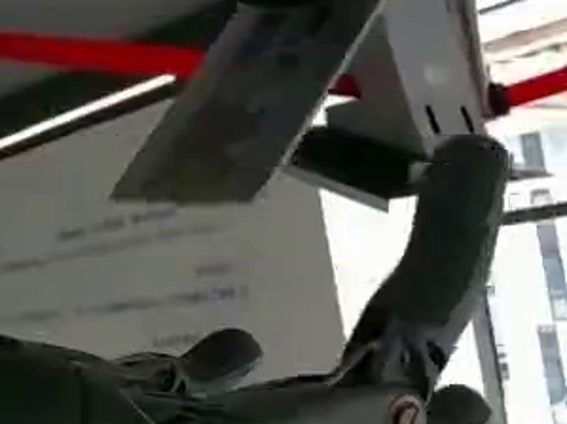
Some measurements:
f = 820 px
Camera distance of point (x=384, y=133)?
4.0 feet
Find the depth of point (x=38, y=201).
13.8 feet
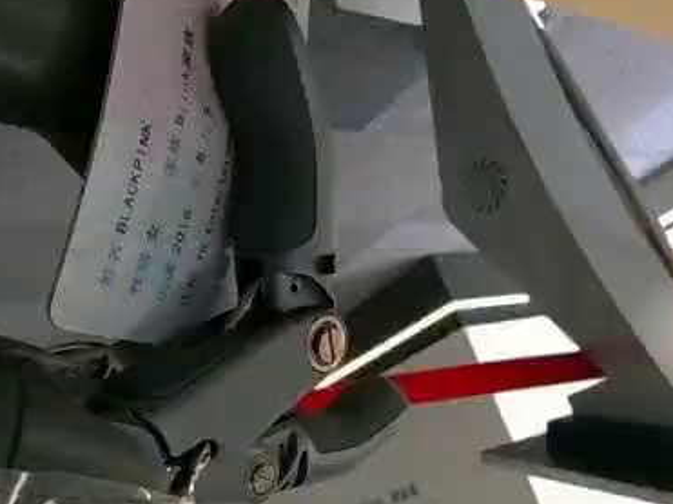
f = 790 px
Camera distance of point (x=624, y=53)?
7.5 feet
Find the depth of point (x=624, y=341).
3.8 feet
